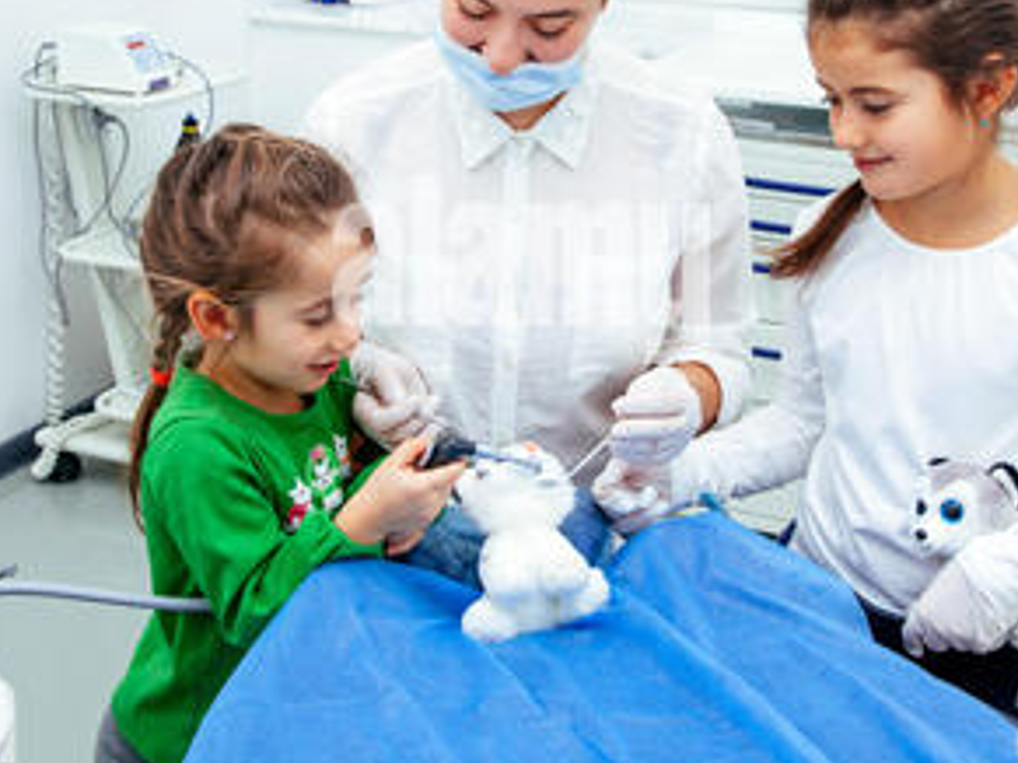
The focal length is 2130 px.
At full length, the white plush toy at (526, 547) measures close to 0.17 m.
Along the camera's viewing axis, the girl in white long-sleeve shirt at (953, 334) is 2.06 m out.
The real-world distance between the girl in white long-sleeve shirt at (953, 334) and the blue surgical mask at (512, 82) is approximately 0.49 m.
